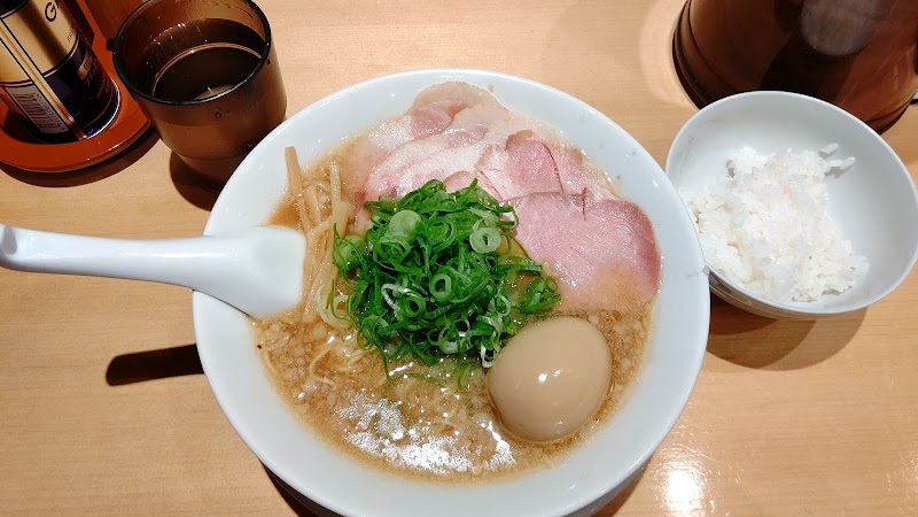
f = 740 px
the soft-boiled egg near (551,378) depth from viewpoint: 0.28 metres
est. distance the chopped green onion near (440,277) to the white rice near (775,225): 0.16 metres
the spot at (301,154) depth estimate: 0.34 metres
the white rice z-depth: 0.34 metres
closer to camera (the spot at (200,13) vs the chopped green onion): the chopped green onion
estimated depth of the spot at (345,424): 0.29 metres
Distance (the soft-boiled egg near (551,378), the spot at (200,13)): 0.23 metres
